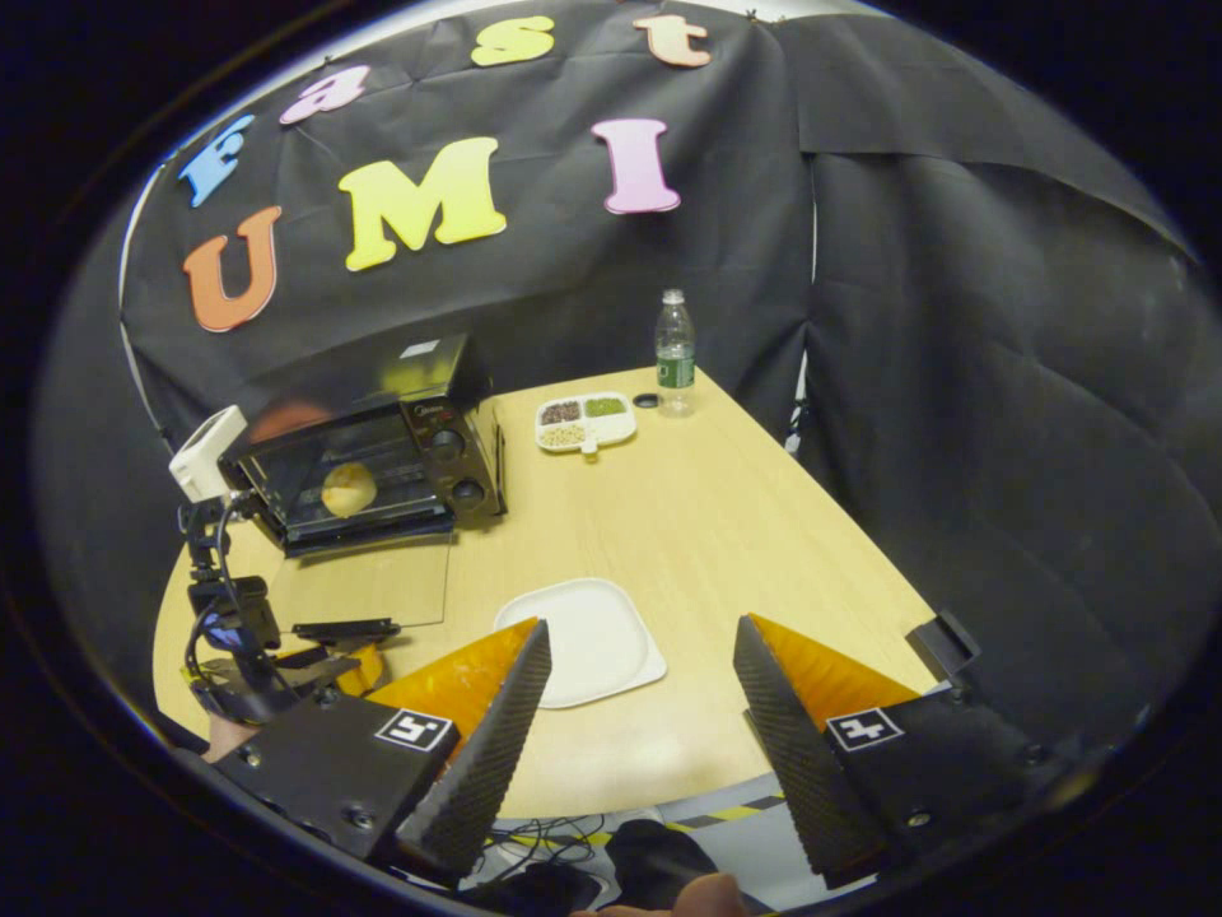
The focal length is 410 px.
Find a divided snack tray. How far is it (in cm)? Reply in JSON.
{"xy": [582, 424], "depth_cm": 62.5}
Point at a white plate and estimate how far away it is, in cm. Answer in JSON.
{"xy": [605, 651], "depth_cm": 33.7}
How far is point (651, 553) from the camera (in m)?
0.435
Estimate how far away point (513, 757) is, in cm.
8.4
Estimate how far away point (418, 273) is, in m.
0.678
